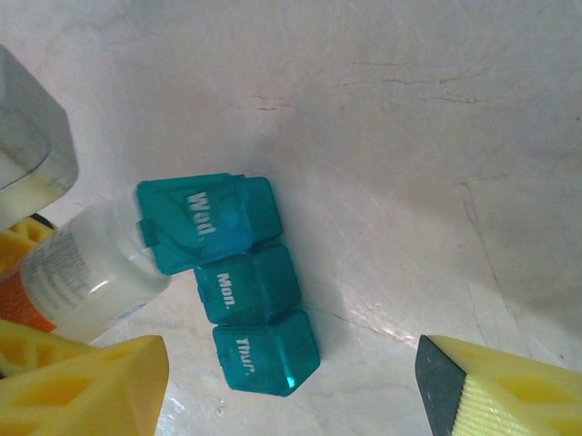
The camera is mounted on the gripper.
The pill box at (246, 286) appears at a camera distance of 13.6cm.
Pixel (102, 212) is at a depth of 12.5cm.
The segment joining the pill box at (246, 286) and pixel (102, 212) has a length of 5.8cm.
distance from pixel (240, 226) to pixel (58, 375) is roughly 7.4cm
The distance of pixel (503, 382) from pixel (336, 142) is about 8.9cm.
Pixel (503, 382) has a depth from the camera of 6.8cm.
The distance between the lens and pixel (240, 226) is 13.3cm.
Of pixel (178, 164) and pixel (58, 375), the one nearer the lens is pixel (58, 375).
